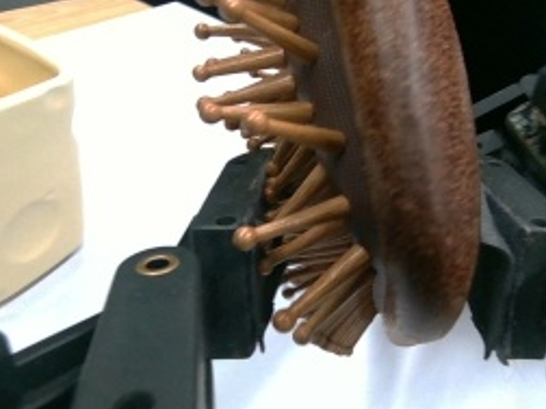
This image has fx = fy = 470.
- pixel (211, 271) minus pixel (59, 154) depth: -15 cm
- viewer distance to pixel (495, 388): 26 cm
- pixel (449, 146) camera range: 6 cm
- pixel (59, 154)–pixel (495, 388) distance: 26 cm
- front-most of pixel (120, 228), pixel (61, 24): pixel (120, 228)
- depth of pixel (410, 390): 25 cm
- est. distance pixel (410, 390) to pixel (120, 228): 20 cm
